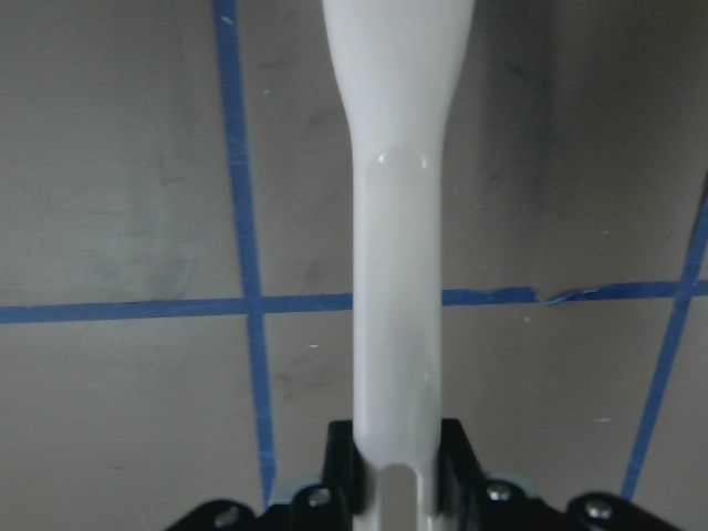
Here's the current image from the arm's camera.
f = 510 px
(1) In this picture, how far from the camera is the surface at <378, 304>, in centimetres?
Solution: 13.4 cm.
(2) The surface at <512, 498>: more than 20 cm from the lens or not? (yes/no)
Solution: No.
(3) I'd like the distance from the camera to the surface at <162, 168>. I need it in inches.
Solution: 9.6 in.
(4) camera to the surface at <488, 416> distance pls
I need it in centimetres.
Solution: 31.3 cm.
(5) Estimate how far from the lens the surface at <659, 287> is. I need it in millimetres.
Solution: 282 mm.
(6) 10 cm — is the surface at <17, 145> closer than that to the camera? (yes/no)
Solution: No.
